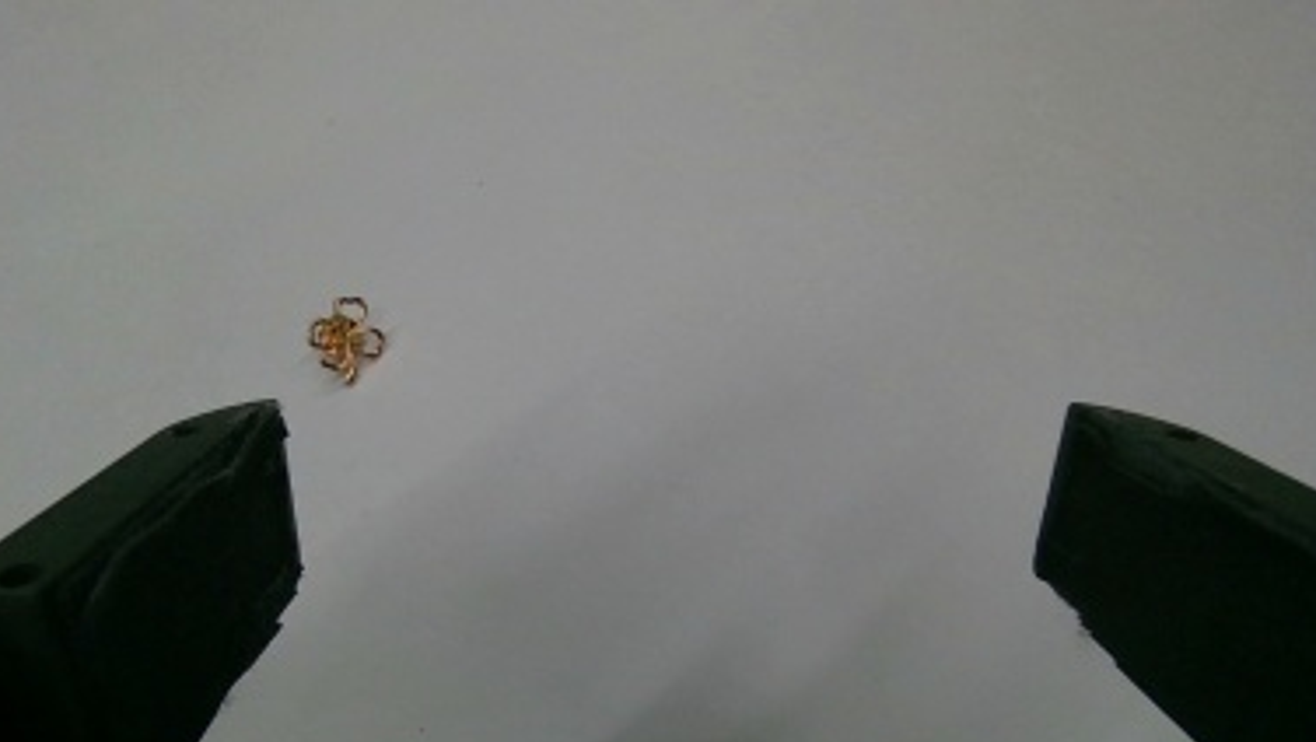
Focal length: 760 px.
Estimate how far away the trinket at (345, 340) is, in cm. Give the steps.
Actual size ≈ 1.6 cm
Edge pixels: (322, 364), (366, 319)
Size in pixels = √((366 − 322)² + (364 − 319)²) = 63 px
Depth = focal length × actual size ÷ size in pixels = 760 × 1.6 ÷ 63 = 19.3 cm
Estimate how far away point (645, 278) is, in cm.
20.0
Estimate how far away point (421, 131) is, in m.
0.238
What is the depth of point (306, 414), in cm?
18.9
